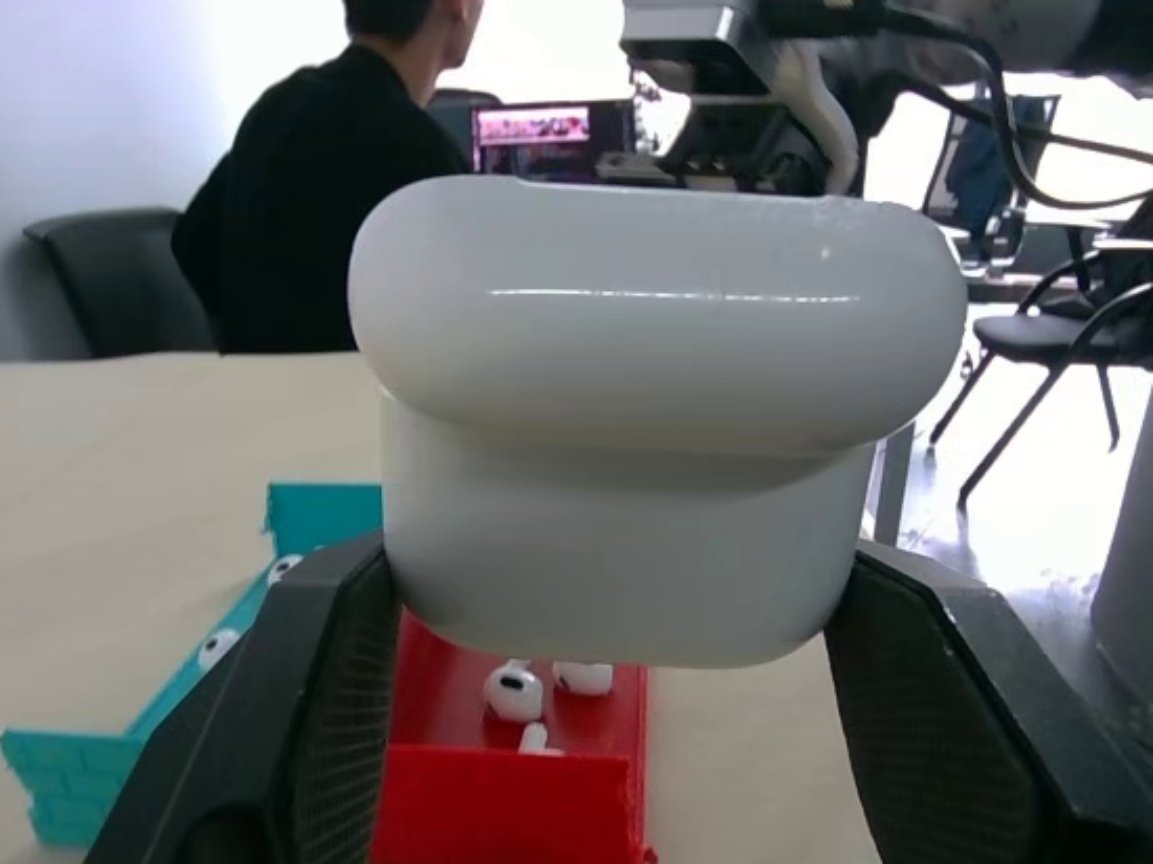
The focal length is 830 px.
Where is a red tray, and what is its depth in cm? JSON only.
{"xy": [560, 833], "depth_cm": 18.7}
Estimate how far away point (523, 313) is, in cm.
7.1
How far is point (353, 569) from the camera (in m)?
0.085
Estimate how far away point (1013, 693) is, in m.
0.063
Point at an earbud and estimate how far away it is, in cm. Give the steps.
Position in the image: (512, 693)
Edge pixels: (485, 692), (541, 692)
Apparent size = 541 - 485 = 56 px
Real size: about 1.6 cm
Distance from the camera = focal length * real size / apparent size = 830 * 1.6 / 56 = 23.7 cm
